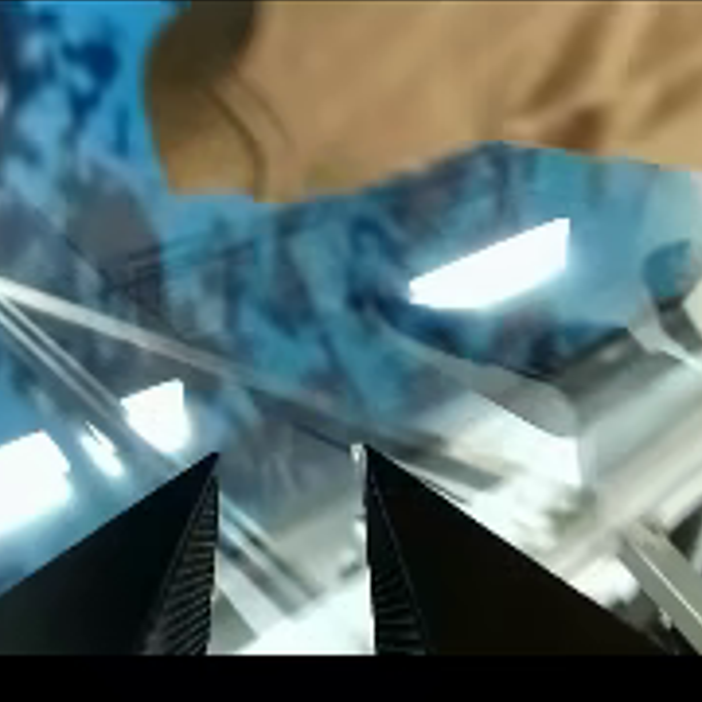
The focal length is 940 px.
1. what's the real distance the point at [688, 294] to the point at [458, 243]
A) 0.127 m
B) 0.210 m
B)
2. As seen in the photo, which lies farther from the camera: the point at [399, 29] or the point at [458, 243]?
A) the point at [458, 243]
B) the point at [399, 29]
A)
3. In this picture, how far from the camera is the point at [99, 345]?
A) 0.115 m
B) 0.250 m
B)
